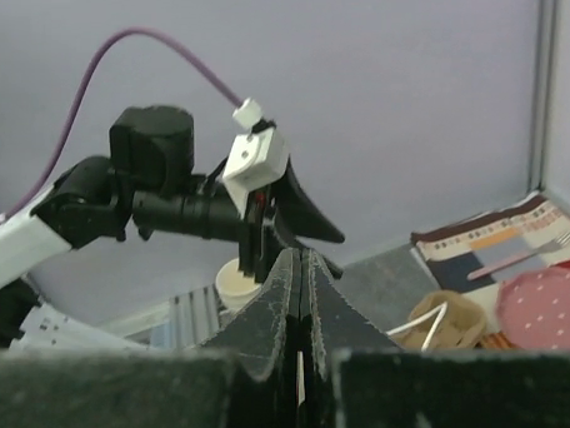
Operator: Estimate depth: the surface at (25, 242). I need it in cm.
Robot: The surface at (25, 242) has a depth from the camera of 49.8 cm.
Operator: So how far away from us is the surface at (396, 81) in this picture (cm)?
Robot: The camera is separated from the surface at (396, 81) by 85.0 cm.
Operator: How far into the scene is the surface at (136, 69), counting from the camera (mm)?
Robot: The camera is separated from the surface at (136, 69) by 739 mm.
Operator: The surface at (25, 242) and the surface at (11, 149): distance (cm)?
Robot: Going straight from the surface at (25, 242) to the surface at (11, 149) covers 33.9 cm.
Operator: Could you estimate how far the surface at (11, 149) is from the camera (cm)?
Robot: The depth of the surface at (11, 149) is 76.6 cm.
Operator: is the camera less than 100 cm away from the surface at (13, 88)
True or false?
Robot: True.
